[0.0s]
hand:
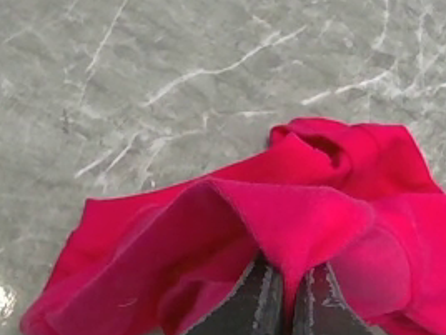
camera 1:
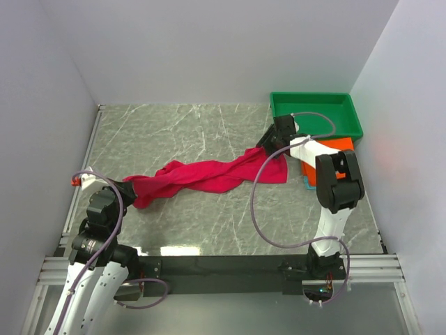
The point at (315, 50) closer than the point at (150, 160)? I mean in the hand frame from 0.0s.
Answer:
No.
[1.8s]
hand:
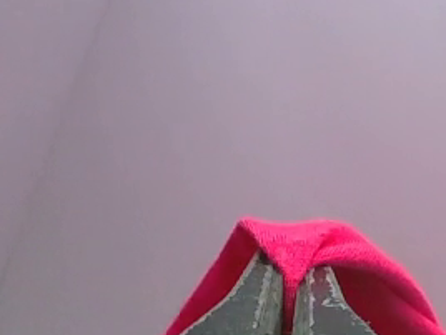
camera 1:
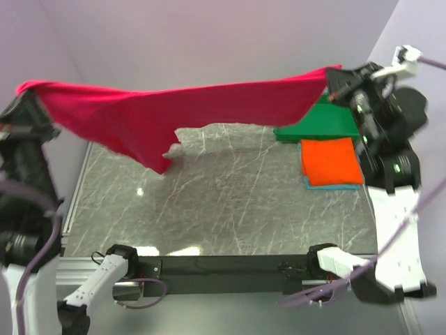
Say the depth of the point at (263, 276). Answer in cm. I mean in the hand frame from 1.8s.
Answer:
12.1
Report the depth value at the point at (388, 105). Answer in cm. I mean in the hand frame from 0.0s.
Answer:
44.3
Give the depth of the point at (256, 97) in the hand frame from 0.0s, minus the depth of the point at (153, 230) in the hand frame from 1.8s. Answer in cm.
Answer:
-38.7
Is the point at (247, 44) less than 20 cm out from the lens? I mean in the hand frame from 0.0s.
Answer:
No.
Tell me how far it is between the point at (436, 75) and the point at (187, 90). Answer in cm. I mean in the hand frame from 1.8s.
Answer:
27.6
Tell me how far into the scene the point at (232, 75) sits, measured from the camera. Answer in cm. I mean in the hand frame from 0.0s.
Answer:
39.7
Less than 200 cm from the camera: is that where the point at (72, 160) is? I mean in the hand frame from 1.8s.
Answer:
Yes.
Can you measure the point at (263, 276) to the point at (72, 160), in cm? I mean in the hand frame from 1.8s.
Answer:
69.2
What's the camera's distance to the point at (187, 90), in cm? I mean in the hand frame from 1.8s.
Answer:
74.3
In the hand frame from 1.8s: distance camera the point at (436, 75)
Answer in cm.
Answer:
62.6
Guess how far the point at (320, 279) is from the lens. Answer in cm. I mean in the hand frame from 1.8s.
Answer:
12.0
